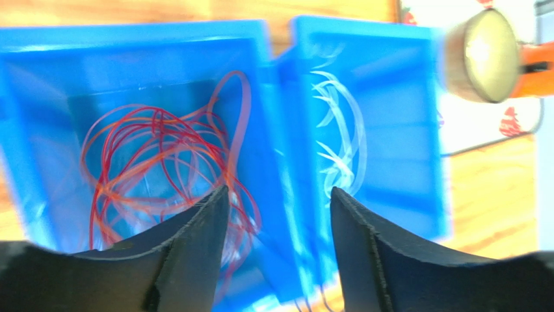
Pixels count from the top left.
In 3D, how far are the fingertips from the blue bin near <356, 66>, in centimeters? 23.6 centimeters
